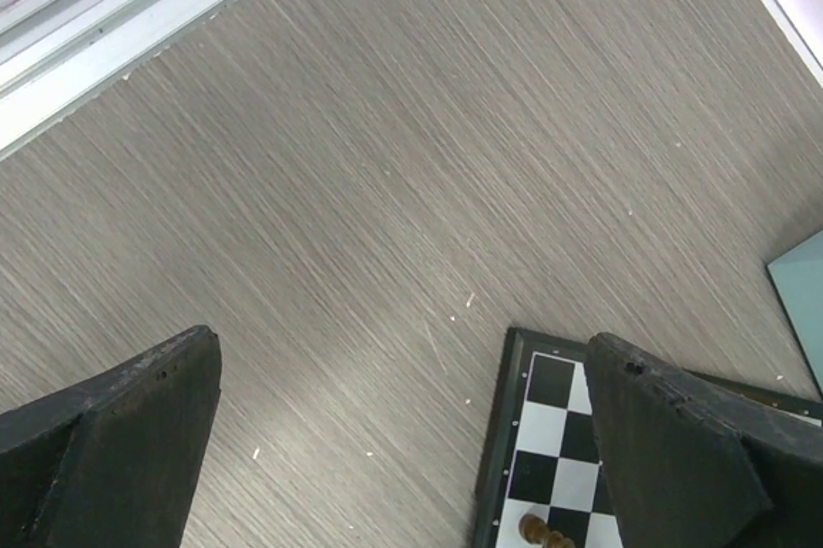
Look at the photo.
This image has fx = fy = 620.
How far are the tips of the gripper jaws from the checkered board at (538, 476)? Roughly is fine.
=> 0.29 m
